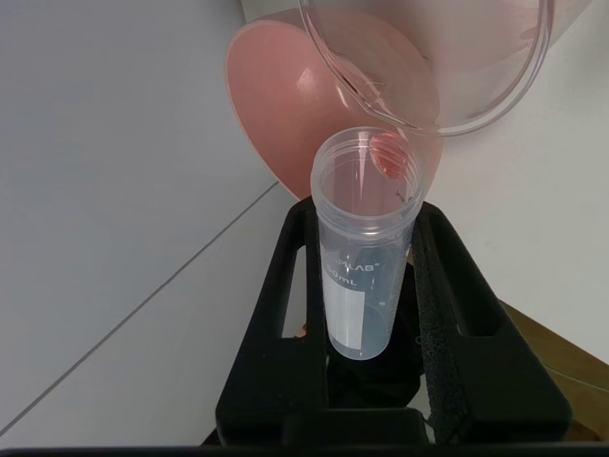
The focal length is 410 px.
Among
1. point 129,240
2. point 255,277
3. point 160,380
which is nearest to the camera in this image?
point 129,240

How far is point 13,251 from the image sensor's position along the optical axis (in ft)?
0.947

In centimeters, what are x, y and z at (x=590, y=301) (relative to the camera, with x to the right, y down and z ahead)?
(20.7, 5.3, 28.0)

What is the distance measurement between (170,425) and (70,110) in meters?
0.445

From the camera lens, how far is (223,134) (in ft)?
1.253

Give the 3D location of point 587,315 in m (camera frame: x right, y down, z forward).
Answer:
(0.212, 0.066, 0.291)

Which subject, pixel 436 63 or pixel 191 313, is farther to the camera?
pixel 191 313

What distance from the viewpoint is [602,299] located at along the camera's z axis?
269mm

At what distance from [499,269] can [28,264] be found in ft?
1.170

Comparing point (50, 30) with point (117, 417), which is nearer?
point (50, 30)

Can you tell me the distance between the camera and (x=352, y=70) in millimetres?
148

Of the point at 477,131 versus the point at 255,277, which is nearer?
the point at 477,131

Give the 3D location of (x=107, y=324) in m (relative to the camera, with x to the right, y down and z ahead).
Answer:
(-0.180, 0.088, 0.388)

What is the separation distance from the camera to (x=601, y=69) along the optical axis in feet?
0.578

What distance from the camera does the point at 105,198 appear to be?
322 millimetres

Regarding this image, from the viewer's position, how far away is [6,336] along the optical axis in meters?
0.316

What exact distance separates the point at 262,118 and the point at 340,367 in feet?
2.666

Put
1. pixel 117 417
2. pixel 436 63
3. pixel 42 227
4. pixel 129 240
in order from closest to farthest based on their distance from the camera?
pixel 436 63 → pixel 42 227 → pixel 129 240 → pixel 117 417

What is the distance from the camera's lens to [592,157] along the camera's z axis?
0.207 meters

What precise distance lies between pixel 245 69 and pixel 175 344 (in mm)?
337

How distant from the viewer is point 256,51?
0.252 metres

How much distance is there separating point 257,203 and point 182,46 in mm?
205

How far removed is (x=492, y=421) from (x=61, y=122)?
295 mm
